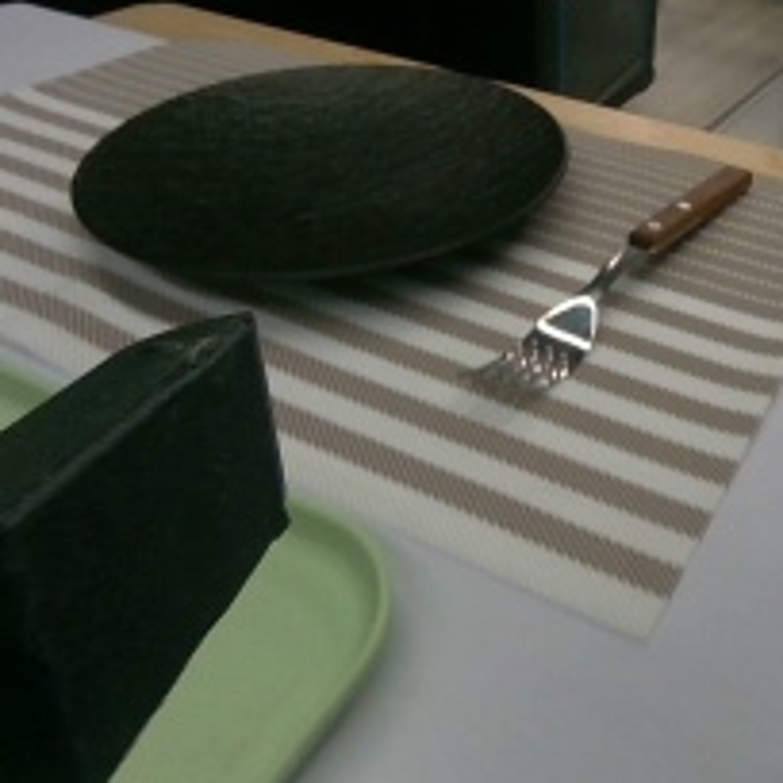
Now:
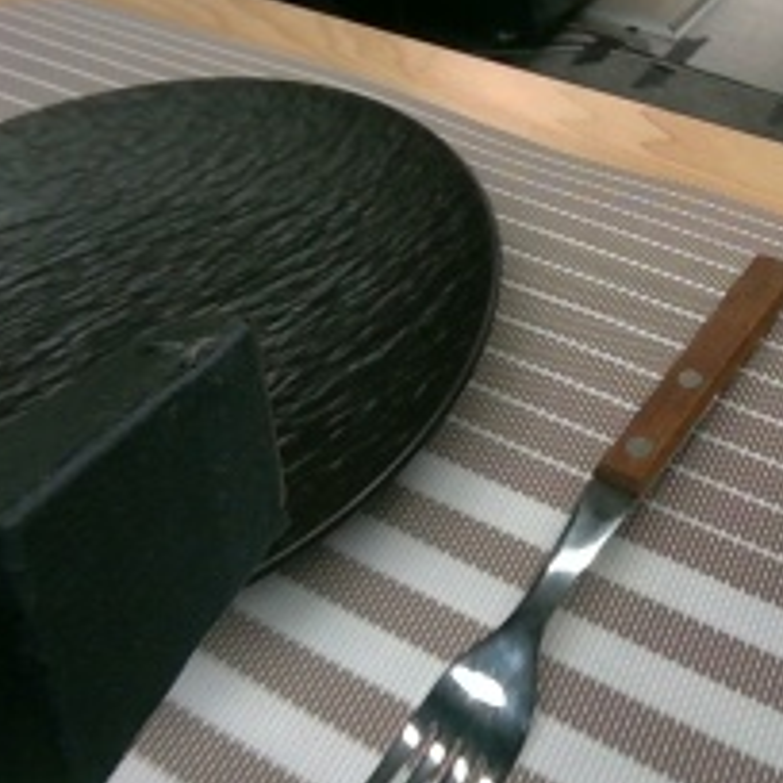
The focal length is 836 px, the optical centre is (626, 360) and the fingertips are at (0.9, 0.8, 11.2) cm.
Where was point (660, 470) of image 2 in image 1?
[667, 240]
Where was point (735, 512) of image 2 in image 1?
[710, 275]
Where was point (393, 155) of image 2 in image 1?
[496, 104]
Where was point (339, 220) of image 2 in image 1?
[462, 136]
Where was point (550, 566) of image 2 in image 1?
[610, 267]
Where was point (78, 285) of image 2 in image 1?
[292, 163]
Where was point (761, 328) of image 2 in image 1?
[728, 195]
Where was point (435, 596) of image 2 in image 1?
[528, 298]
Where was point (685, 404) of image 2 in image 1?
[682, 214]
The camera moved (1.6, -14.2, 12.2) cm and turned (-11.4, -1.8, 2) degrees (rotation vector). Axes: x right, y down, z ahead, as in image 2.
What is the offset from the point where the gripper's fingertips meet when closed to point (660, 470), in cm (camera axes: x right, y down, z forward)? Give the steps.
Same point in image 1: (667, 240)
Lens distortion: small
Corrected for the turn = (667, 240) rotated by (11.4, 1.8, -2) degrees = (689, 60)
Shift in y = 60 - 470 = -410 px
Pixels from centre = 60 - 360 = -300 px
Depth = (focal length × move down - pixels from centre × move ahead) / shift = (836 × (-14.2) - (-300) × 12.2) / (-410) = (-11871.2 - (-3660)) / (-410) = -8211.2 / (-410) = 20.0 cm
Right of the camera = (x - centre x) × depth / focal length = (660 - 626) × 20.0 / 836 = 0.8 cm
Down from the camera = (y - centre y) × depth / focal length = (470 - 360) × 20.0 / 836 = 2.6 cm
From the fingertips = (right, down, depth) - fingertips = (0.8, 2.6, 20.0) - (0.9, 0.8, 11.2) = (-0.1, 1.8, 8.8) cm
Is that point where the fingertips would close? no
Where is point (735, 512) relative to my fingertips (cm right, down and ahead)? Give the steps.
Same point in image 1: (710, 275)
Lens distortion: small
Corrected for the turn = (710, 275) rotated by (11.4, 1.8, -2) degrees = (735, 97)
Shift in y = 97 - 512 = -415 px
Pixels from centre = 97 - 360 = -263 px
Depth = (focal length × move down - pixels from centre × move ahead) / shift = (836 × (-14.2) - (-263) × 12.2) / (-415) = (-11871.2 - (-3208.6)) / (-415) = -8662.6 / (-415) = 20.9 cm
Right of the camera = (x - centre x) × depth / focal length = (735 - 626) × 20.9 / 836 = 2.7 cm
Down from the camera = (y - centre y) × depth / focal length = (512 - 360) × 20.9 / 836 = 3.8 cm
From the fingertips = (right, down, depth) - fingertips = (2.7, 3.8, 20.9) - (0.9, 0.8, 11.2) = (1.8, 3.0, 9.7) cm
Is that point where the fingertips would close? no
